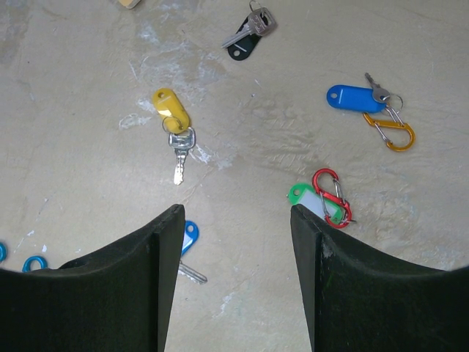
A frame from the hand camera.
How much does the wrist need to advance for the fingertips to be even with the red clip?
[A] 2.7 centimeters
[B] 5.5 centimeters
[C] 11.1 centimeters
[B] 5.5 centimeters

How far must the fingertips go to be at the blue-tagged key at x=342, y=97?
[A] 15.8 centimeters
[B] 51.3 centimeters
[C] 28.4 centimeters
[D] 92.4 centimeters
[A] 15.8 centimeters

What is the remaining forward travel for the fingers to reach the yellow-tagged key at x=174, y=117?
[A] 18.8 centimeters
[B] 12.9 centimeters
[B] 12.9 centimeters

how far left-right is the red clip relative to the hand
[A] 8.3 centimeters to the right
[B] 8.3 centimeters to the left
[A] 8.3 centimeters to the right

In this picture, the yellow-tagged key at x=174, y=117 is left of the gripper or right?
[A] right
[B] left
[B] left

